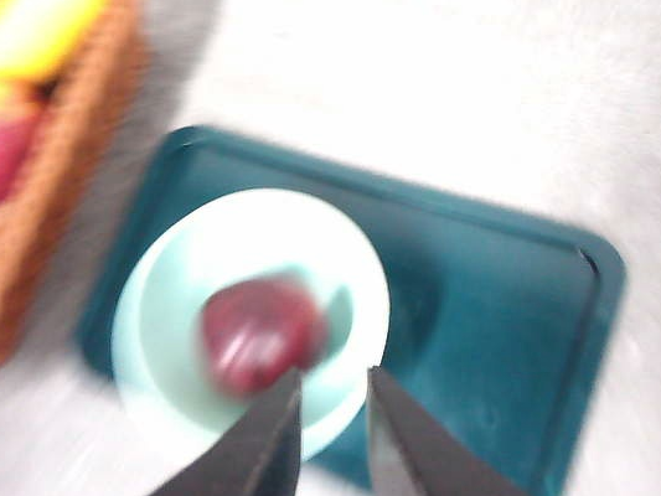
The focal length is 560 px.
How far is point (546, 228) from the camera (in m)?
0.279
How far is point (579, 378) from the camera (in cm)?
26.0
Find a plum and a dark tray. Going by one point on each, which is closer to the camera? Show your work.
Plum: pixel (263, 326), depth ≈ 24.1 cm
Dark tray: pixel (505, 295), depth ≈ 27.8 cm
Compare the depths: 24.1 < 27.8
Closer: plum
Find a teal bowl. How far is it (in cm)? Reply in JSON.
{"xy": [252, 233], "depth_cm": 27.9}
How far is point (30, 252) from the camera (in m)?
0.309
